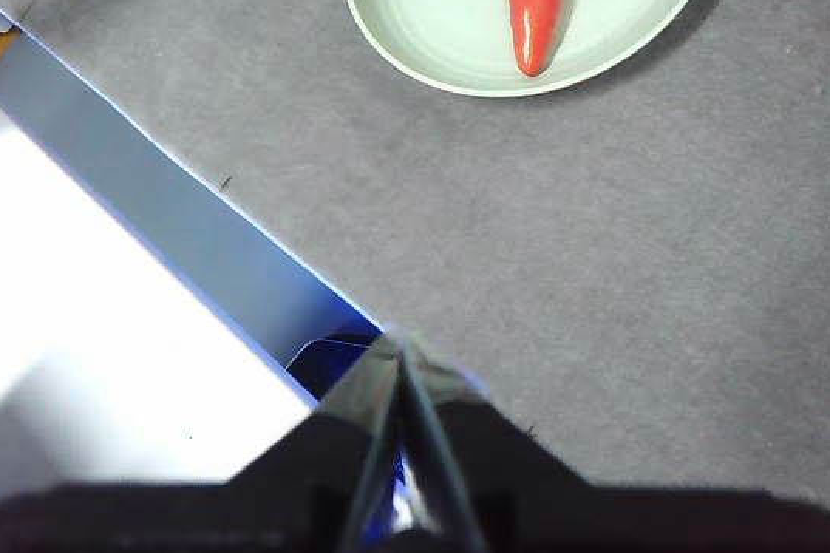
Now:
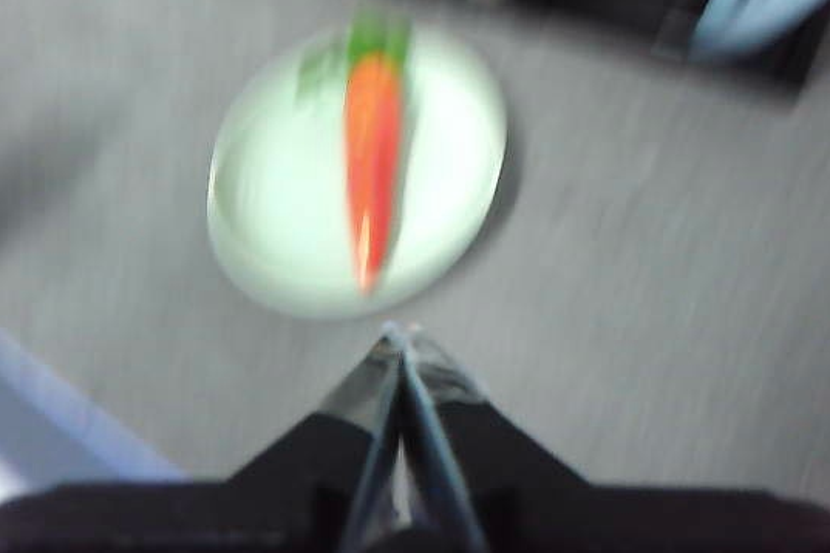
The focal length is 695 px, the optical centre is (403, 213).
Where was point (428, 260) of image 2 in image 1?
[600, 67]
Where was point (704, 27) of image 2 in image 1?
out of view
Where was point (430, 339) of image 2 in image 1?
[591, 159]
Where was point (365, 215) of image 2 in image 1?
[530, 5]
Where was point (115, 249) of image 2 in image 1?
[240, 23]
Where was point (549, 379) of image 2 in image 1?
[731, 221]
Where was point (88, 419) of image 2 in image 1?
[218, 202]
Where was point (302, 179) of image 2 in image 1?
out of view
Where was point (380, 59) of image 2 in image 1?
out of view
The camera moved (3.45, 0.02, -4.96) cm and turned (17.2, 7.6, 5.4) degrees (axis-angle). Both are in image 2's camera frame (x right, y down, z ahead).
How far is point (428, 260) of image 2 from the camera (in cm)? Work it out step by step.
Match in image 1: (600, 67)
Lens distortion: small
Without the rotation = (600, 67) rotated by (-17.2, -7.6, -5.4) degrees = (496, 266)
Shift in x = 496 - 428 = 68 px
Pixels from centre = 496 - 403 = 93 px
Depth = (focal length · move right - pixels from centre · move ahead) / shift = (695 · 3.45 - 93 · (-4.96)) / 68 = (2397.75 - (-461.28)) / 68 = 2859.03 / 68 = 42.0 cm
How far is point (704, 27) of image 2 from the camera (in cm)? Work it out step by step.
Match in image 1: out of view, so can't triangulate
Estimated depth ≈ 44.8 cm
